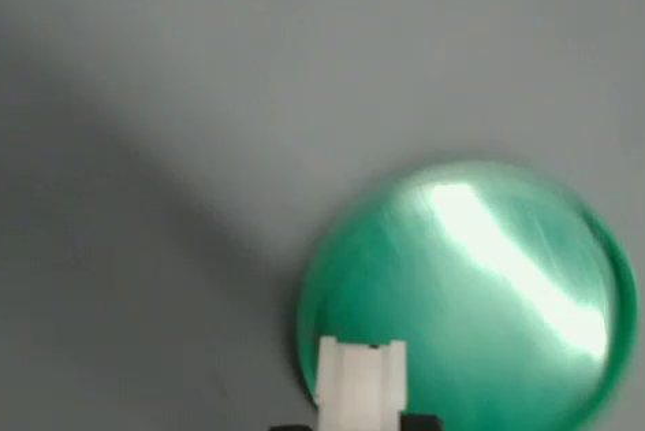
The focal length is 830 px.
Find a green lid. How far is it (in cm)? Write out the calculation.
Pixel: (476, 263)
Opposite edges: (331, 234), (615, 383)
Span in pixels = sqrt((615 - 331)^2 + (383 - 234)^2) = 321 px
Real span ≈ 8.6 cm
Distance from the camera = focal length * real span / span in pixels = 830 * 8.6 / 321 = 22.2 cm
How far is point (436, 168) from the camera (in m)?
0.20
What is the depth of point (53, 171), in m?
0.20
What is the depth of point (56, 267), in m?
0.20
